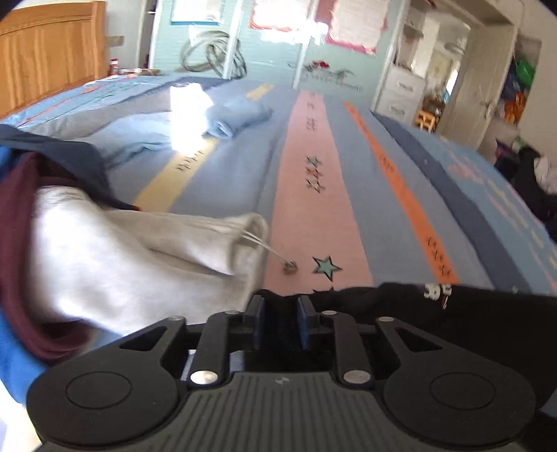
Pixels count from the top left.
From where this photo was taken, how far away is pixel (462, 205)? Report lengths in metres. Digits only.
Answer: 0.52
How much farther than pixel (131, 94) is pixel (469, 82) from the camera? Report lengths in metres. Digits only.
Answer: 1.20
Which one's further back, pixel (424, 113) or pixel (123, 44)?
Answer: pixel (424, 113)
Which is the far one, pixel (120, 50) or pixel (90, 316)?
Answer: pixel (120, 50)
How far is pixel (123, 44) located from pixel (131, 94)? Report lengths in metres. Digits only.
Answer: 1.34
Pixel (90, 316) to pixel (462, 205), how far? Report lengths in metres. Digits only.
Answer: 0.70
